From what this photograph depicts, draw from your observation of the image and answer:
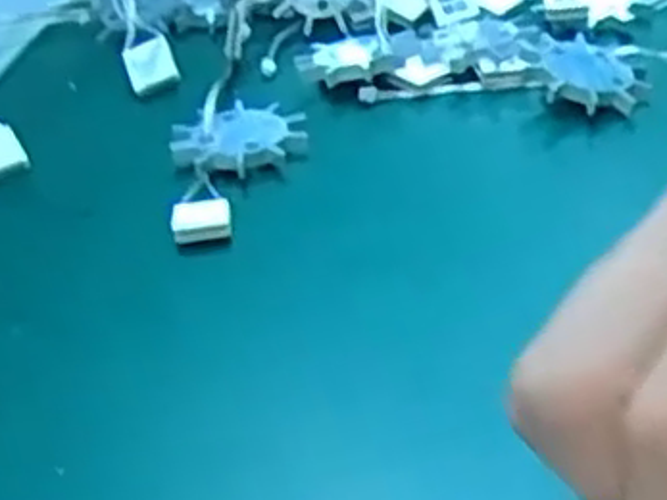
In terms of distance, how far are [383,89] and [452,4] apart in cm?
5.3

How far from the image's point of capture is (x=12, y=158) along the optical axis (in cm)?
36.7

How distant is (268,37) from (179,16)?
0.03 metres

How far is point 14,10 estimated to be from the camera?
0.46 m

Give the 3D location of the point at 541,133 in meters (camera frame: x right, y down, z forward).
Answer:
(0.062, -0.035, 0.357)

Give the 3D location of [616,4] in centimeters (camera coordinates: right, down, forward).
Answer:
(9.6, -8.3, 40.4)

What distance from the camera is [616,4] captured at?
1.325 feet

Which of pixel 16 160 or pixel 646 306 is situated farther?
pixel 16 160

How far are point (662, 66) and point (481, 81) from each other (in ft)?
0.18

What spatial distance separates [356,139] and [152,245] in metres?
0.07

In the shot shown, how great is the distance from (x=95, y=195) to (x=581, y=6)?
0.17 meters

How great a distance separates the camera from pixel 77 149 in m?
0.38

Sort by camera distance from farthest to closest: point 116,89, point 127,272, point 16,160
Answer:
point 116,89 > point 16,160 > point 127,272

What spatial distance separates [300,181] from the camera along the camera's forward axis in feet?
1.16

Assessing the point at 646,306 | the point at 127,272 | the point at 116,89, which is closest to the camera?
the point at 646,306

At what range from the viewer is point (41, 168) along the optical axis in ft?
1.20

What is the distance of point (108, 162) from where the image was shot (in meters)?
0.37

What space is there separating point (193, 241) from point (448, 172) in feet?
0.26

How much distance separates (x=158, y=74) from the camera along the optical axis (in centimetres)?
39.4

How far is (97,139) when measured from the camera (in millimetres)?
380

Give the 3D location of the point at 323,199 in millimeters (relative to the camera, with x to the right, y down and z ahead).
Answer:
(-3, -15, 351)

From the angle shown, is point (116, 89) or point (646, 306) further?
point (116, 89)

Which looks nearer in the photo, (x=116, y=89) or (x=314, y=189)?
(x=314, y=189)
